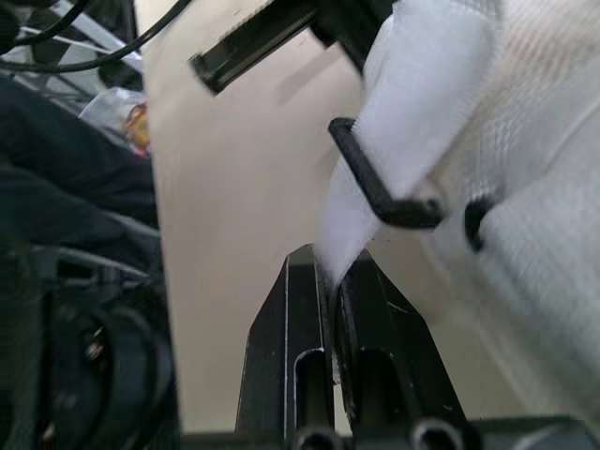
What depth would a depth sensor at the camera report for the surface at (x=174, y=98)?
The distance from the camera to the surface at (x=174, y=98) is 9.9 inches.
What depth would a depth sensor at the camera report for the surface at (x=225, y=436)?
The distance from the camera to the surface at (x=225, y=436) is 2.1 inches.
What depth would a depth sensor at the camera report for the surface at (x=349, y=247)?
The distance from the camera to the surface at (x=349, y=247) is 2.9 inches.
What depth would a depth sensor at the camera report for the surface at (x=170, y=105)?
The distance from the camera to the surface at (x=170, y=105) is 10.0 inches.
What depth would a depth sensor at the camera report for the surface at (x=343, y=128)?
The distance from the camera to the surface at (x=343, y=128) is 2.9 inches.
